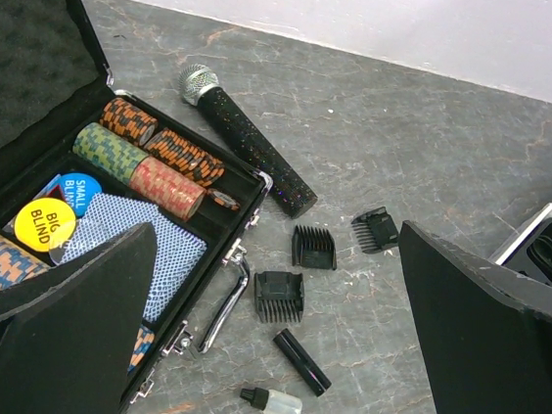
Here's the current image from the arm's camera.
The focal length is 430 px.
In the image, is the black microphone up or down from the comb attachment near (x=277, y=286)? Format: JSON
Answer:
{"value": "up"}
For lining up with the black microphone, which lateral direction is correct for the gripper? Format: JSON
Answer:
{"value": "left"}
